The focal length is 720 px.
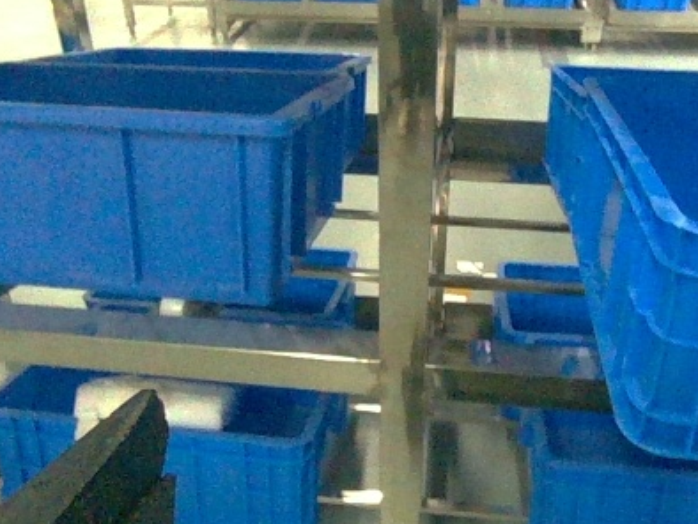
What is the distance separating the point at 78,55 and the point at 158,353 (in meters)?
0.70

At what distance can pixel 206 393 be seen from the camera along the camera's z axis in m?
0.90

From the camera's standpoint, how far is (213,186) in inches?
23.41

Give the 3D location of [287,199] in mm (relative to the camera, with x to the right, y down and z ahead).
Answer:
(-52, -54, 625)

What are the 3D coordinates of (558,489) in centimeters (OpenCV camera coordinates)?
(23.8, 25.9, 80.4)

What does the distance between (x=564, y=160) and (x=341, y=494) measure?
0.57 meters

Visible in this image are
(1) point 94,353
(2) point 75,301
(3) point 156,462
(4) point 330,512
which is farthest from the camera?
(4) point 330,512

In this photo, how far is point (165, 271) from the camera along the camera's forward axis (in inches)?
25.15

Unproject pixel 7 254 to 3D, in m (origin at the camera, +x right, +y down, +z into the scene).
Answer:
(-0.303, -0.008, 0.663)

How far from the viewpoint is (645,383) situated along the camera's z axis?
1.454ft

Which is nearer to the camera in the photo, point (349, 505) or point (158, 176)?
point (158, 176)

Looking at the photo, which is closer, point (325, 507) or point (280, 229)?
point (280, 229)

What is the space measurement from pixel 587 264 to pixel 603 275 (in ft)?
0.20

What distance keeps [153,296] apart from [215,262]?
0.07 m

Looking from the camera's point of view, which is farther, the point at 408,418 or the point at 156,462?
the point at 408,418

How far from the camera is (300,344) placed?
0.59 m

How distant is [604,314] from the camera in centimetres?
54.1

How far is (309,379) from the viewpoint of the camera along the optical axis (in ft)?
1.95

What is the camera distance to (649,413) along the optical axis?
1.428ft

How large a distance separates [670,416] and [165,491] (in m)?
0.40

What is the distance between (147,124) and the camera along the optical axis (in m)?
0.57

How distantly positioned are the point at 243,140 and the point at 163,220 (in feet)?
0.34

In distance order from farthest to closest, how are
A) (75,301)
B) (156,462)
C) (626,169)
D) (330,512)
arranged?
(330,512), (75,301), (626,169), (156,462)
